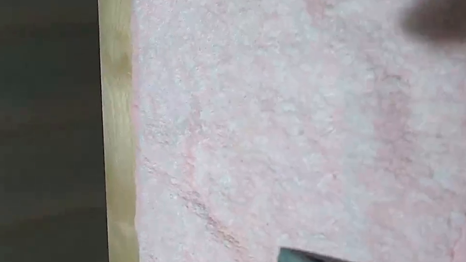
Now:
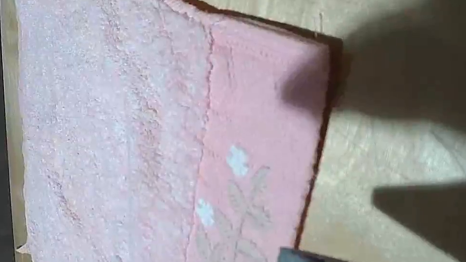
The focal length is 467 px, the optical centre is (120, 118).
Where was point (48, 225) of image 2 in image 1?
[178, 257]
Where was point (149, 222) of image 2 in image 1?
[381, 225]
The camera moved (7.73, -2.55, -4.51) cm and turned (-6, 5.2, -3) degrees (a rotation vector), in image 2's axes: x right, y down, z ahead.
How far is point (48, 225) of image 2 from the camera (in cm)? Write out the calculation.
Match in image 1: (178, 257)
Lens distortion: small
With the camera's turn undone = (178, 257) rotated by (6, -5.2, 3) degrees = (129, 206)
Disparity in x = 129 - 48 = 81 px
Pixels from centre = 129 - 120 = 9 px
Depth = (focal length * move right - pixels from centre * move ahead) / disparity = (467 * 7.73 - 9 * (-4.51)) / 81 = (3609.91 - (-40.59)) / 81 = 3650.5 / 81 = 45.1 cm
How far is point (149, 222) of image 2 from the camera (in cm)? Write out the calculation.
Match in image 1: (381, 225)
Lens distortion: too large to triangulate
Depth by eye: about 25.3 cm
